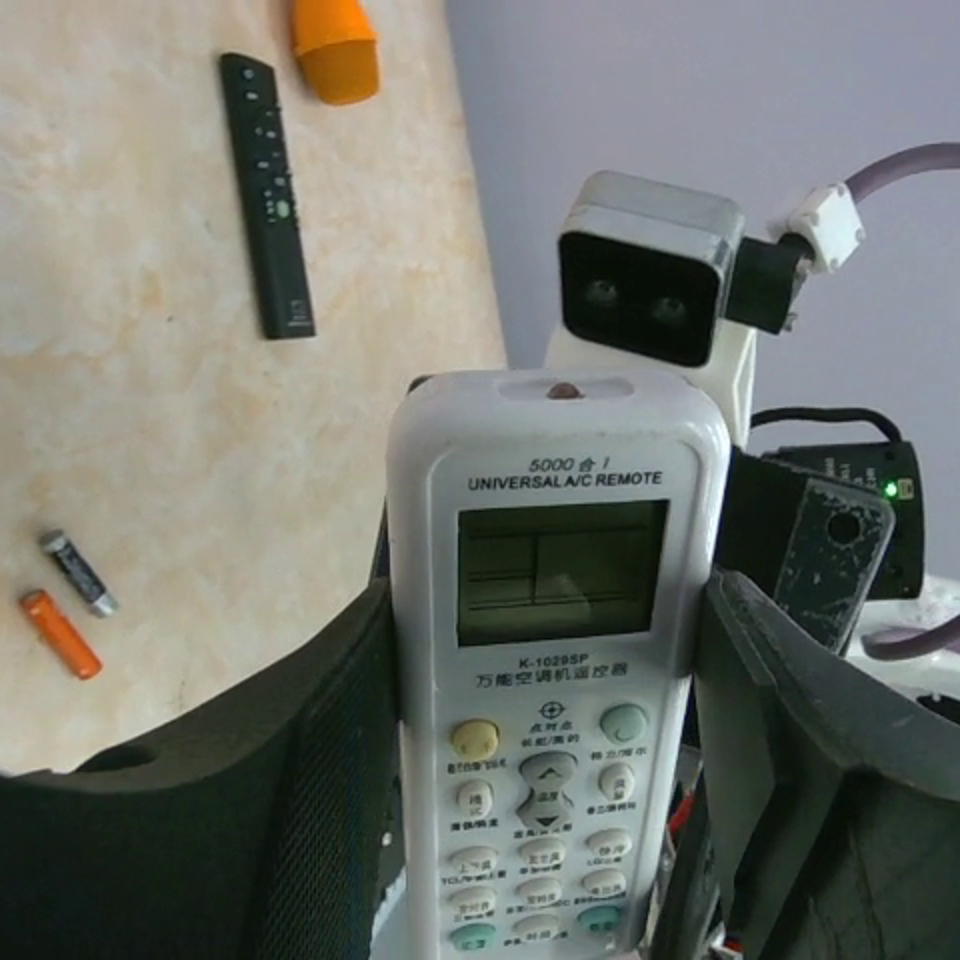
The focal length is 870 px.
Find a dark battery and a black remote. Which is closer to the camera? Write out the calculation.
Dark battery: at (57, 545), depth ≈ 34.1 cm
Black remote: at (245, 75), depth ≈ 45.6 cm
Compare the depths: 34.1 < 45.6
Closer: dark battery
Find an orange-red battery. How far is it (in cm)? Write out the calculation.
Position in the image: (39, 605)
Opposite edges: (28, 594), (92, 674)
Apparent span = √((92 − 28)² + (674 − 594)²) = 102 px
Real span ≈ 4.2 cm
Distance = focal length × real span ÷ apparent span = 870 × 4.2 ÷ 102 = 35.8 cm
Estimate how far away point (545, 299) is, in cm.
83.0
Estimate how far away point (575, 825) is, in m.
0.15
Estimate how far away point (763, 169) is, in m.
0.75
